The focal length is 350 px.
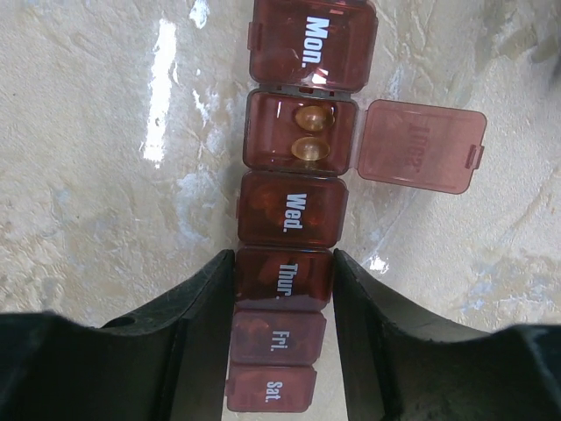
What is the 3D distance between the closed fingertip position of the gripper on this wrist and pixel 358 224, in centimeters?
3.7

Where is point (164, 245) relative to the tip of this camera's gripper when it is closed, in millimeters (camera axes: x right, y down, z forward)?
(-53, -5, 2)

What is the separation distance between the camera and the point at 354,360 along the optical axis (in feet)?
0.327

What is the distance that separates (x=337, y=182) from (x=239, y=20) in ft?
0.226

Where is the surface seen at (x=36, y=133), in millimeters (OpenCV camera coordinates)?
(-97, -32, 131)

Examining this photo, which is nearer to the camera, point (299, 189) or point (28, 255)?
point (299, 189)

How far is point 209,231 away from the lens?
151mm

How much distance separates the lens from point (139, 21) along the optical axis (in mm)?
122

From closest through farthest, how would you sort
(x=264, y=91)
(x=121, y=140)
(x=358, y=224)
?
(x=264, y=91) → (x=121, y=140) → (x=358, y=224)

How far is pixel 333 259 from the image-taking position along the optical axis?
0.135 meters

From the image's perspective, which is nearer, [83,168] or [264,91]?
[264,91]

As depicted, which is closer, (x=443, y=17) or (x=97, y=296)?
(x=443, y=17)

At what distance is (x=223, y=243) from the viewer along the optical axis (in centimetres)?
15.3

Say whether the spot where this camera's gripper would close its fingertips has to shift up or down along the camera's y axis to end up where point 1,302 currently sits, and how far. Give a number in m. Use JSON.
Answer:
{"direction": "down", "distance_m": 0.021}

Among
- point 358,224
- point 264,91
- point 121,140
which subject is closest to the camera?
point 264,91

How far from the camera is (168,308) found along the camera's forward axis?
8.2 centimetres

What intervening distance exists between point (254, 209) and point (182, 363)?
6.4 centimetres

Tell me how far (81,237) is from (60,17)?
0.274 ft

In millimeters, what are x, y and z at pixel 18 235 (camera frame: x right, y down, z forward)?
(-113, 8, 144)

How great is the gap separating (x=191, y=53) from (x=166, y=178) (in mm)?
49

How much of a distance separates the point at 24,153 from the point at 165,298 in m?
0.094

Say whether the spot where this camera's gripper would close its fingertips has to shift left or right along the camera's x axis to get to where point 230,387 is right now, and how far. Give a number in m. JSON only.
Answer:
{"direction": "left", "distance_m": 0.023}

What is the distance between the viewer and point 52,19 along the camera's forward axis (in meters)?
0.119

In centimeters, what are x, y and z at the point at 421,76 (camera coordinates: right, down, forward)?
(5.4, -5.6, 13.7)

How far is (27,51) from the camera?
12.1cm

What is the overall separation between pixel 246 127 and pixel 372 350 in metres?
0.081

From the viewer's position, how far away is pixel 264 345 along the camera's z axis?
0.142 m
